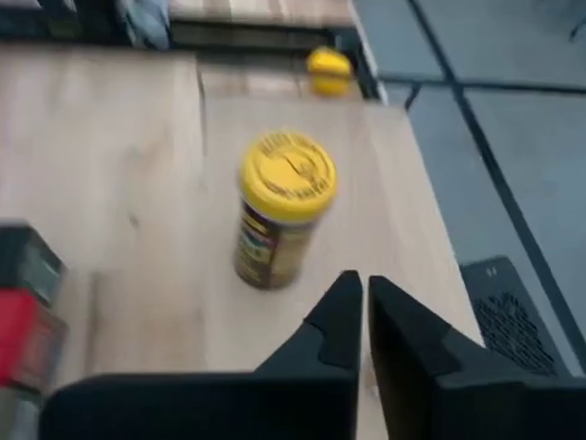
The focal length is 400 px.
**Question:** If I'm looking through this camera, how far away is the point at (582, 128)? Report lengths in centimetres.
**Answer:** I'd estimate 190.0 centimetres.

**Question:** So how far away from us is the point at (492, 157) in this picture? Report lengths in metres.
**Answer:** Its depth is about 1.690 metres.

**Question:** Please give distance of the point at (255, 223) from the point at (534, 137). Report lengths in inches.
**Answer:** My estimate is 79.9 inches.

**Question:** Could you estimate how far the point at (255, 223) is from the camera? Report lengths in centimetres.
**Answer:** 20.4 centimetres, roughly.

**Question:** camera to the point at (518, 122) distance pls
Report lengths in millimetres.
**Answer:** Roughly 1841 millimetres from the viewpoint.

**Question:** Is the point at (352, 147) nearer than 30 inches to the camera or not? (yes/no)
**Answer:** yes

